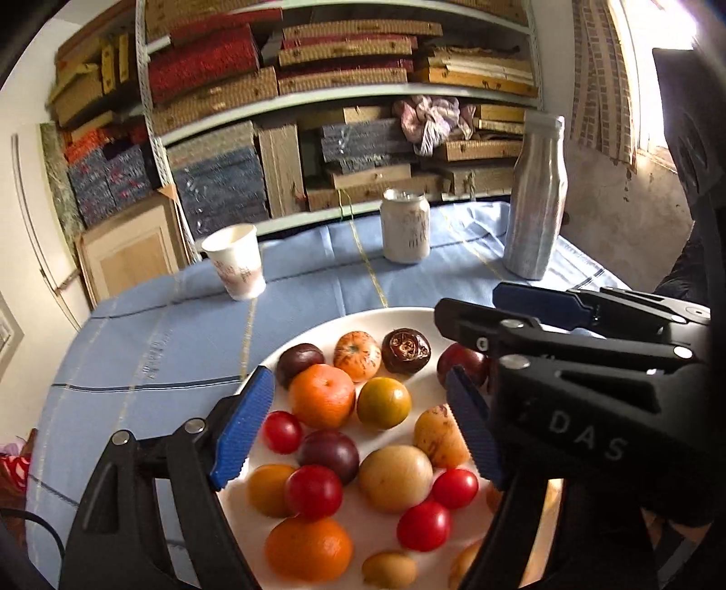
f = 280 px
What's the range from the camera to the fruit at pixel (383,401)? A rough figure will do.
Roughly 0.17 m.

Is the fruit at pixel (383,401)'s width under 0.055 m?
Yes.

